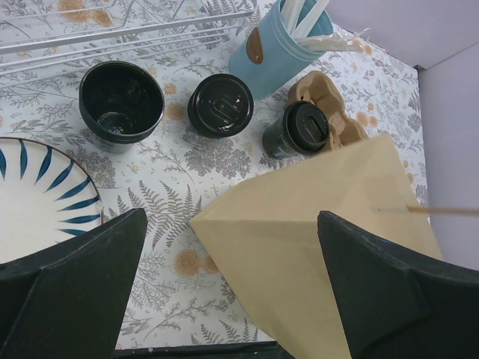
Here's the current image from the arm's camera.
<question>If the robot grabbed the lid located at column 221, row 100 when it meant to grab the lidless black cup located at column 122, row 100, did it err to the right or left?</question>
<answer>right</answer>
<question>With the camera turning leftward, would whatever is at the centre of the current view leave the shot earlier or later than the lidless black cup?</question>
<answer>earlier</answer>
